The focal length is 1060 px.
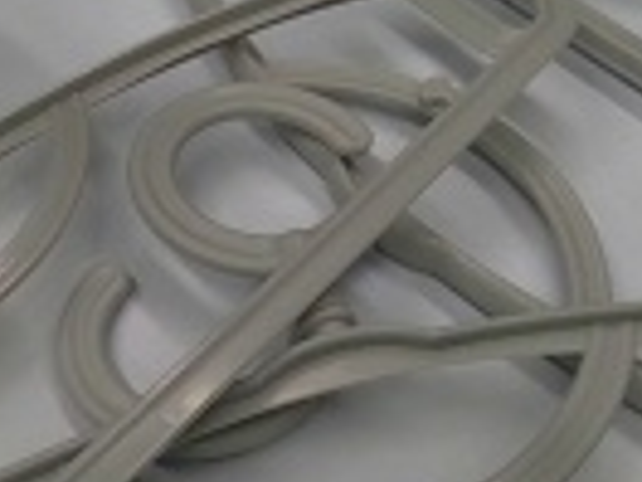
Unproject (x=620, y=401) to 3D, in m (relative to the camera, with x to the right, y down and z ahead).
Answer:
(0.065, 0.036, 0.247)

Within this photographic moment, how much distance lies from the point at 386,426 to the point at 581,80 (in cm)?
13.4

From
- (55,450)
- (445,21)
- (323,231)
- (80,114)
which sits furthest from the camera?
(445,21)

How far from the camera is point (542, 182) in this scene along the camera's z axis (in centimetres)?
28.9

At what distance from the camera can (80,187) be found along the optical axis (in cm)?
27.1

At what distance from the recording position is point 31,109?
288 millimetres

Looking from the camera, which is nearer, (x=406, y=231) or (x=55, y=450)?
(x=55, y=450)

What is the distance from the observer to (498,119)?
30.0 centimetres

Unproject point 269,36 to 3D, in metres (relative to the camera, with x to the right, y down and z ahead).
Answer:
(-0.017, -0.062, 0.326)

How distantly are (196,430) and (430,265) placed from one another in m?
0.074

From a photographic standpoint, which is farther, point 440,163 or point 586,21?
point 586,21

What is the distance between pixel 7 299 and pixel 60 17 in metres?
0.112

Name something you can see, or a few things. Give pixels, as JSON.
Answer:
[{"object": "hangers", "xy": [303, 299]}]

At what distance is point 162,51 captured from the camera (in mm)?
310

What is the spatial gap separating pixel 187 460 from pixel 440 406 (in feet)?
0.193

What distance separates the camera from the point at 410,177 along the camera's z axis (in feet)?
0.868

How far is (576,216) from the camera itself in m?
0.282

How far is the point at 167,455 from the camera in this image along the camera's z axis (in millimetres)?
229
